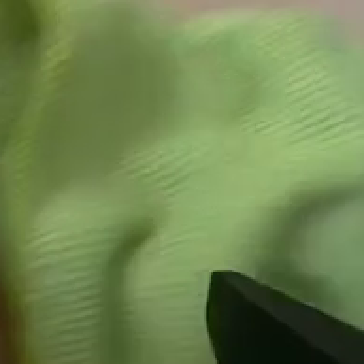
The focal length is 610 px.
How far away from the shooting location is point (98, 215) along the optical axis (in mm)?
126

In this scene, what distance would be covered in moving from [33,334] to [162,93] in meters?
0.06

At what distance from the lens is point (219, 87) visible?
0.14 metres

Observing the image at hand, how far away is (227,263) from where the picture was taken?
13.0 cm

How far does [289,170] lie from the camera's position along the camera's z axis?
138mm

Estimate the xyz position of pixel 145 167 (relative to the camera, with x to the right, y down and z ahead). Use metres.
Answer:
(-0.008, -0.003, 0.129)

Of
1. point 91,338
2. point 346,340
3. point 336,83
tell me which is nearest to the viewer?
point 346,340

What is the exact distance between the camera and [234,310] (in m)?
0.10

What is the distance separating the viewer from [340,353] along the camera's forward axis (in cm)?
7.9

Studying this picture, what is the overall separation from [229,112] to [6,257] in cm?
5.8

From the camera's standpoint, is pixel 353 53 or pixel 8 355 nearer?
pixel 8 355

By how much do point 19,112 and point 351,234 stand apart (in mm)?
76

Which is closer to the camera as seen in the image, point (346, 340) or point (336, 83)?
point (346, 340)

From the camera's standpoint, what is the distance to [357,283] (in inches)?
5.65

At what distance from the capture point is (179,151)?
0.13 metres

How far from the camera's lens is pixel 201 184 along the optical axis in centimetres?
13.3

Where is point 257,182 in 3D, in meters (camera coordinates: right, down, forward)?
(0.015, 0.000, 0.136)

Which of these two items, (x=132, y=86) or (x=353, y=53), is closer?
(x=132, y=86)

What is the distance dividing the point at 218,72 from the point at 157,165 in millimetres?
27

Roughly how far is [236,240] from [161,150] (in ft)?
0.08

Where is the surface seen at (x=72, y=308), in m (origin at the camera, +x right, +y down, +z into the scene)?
(-0.022, 0.025, 0.120)

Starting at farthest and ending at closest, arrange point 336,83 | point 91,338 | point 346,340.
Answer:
point 336,83 → point 91,338 → point 346,340
